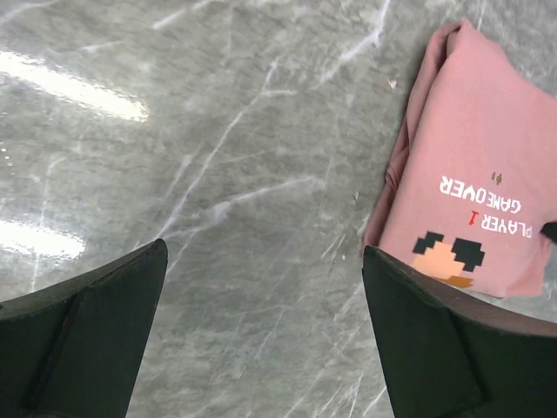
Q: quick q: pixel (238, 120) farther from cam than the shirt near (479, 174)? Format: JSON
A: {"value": false}
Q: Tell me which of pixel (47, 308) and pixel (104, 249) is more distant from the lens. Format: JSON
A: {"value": "pixel (104, 249)"}
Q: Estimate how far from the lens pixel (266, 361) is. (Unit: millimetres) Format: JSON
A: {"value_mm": 292}
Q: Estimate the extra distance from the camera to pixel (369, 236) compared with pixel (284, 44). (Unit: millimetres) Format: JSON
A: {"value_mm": 53}
